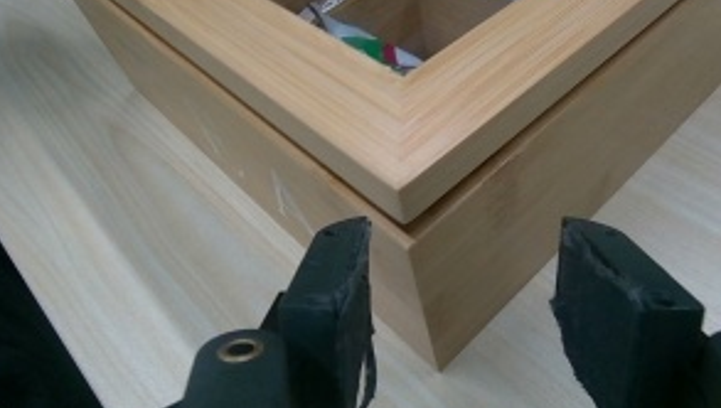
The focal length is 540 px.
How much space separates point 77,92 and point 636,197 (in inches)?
11.40

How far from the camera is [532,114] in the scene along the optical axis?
116 millimetres

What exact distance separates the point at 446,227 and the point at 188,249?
0.14 meters

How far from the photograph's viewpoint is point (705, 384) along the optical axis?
6.2 cm

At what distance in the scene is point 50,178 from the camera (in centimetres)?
27.0

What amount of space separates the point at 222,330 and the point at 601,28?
157mm

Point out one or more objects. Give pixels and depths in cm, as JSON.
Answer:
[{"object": "box", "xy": [303, 87], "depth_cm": 12.2}]

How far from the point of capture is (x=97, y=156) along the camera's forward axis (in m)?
0.27

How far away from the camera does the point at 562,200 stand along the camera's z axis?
0.16m

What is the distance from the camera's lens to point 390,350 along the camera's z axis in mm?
178

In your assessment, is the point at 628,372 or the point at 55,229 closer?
the point at 628,372

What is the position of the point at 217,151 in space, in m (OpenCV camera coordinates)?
(-0.056, -0.021, 0.222)

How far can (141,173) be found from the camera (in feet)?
0.85

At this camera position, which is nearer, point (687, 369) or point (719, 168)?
point (687, 369)

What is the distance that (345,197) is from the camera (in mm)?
127

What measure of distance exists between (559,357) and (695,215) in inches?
3.05

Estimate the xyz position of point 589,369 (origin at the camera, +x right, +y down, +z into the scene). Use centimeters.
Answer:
(3.6, 2.6, 8.1)

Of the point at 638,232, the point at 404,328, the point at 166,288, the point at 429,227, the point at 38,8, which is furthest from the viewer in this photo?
the point at 38,8
